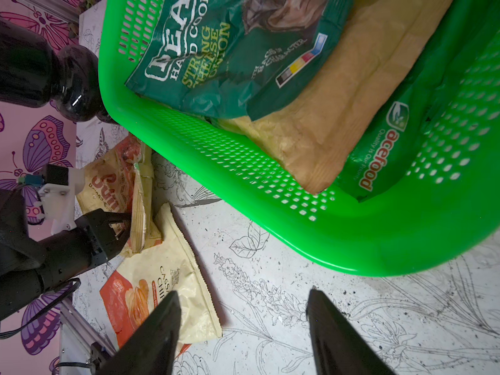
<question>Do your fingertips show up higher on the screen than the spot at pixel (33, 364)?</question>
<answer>yes</answer>
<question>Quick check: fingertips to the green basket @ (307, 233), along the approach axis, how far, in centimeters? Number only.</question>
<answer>4.1</answer>
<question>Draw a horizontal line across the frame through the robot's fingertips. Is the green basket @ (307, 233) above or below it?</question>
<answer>above</answer>
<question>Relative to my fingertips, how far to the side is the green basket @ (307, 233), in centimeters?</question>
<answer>3.7 right</answer>
